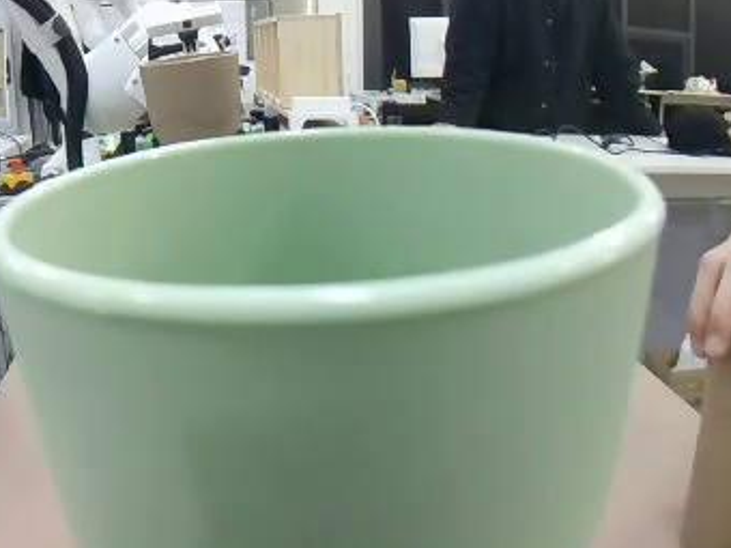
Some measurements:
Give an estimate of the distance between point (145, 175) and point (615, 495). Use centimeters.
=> 47.0 cm
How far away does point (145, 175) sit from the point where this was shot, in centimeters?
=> 10.8 cm
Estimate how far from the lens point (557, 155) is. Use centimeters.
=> 10.2 cm
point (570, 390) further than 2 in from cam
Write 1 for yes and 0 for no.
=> 1
